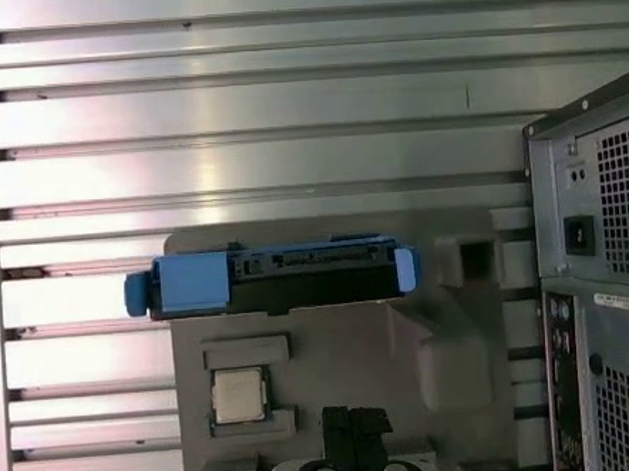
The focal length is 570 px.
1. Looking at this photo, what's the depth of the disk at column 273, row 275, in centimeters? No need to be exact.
It's 22 cm away.
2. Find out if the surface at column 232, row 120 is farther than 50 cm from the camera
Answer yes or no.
no
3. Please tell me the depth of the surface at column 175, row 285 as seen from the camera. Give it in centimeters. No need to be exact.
Looks like 22 cm.
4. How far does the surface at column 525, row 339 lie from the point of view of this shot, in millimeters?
It's 381 mm away.
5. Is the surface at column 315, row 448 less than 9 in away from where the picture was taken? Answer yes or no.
no
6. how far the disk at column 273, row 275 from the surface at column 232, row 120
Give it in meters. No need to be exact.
Around 0.19 m.
